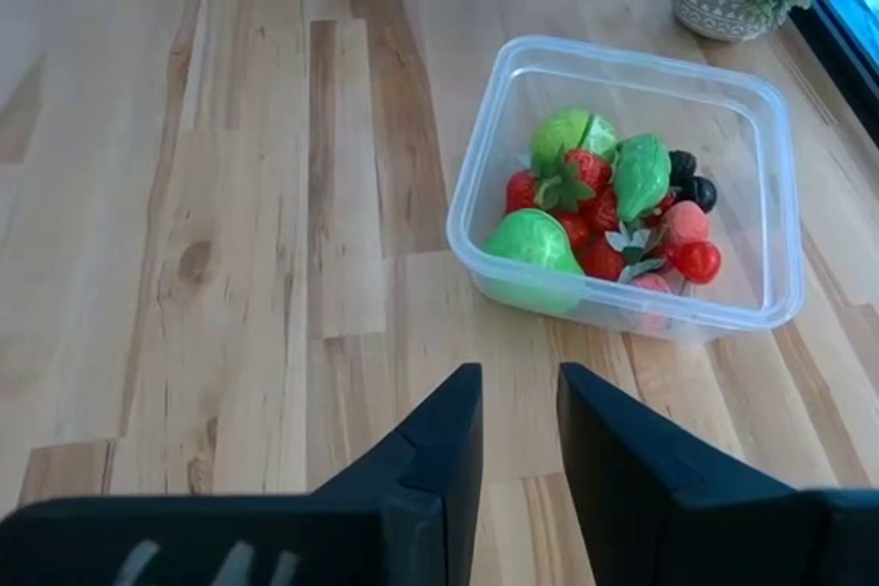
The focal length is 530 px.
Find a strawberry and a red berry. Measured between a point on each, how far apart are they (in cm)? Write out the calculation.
Strawberry: pixel (573, 225), depth ~ 30.4 cm
Red berry: pixel (692, 258), depth ~ 30.5 cm
Gap across the image ~ 7.1 cm
Depth gap = 30.5 - 30.4 = 0.1 cm
Straight-line distance = sqrt(gap across the image**2 + depth gap**2) = sqrt(7.1**2 + 0.1**2) = 7.1 cm
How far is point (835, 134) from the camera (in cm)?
38.7
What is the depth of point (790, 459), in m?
0.273
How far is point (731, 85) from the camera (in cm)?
32.3
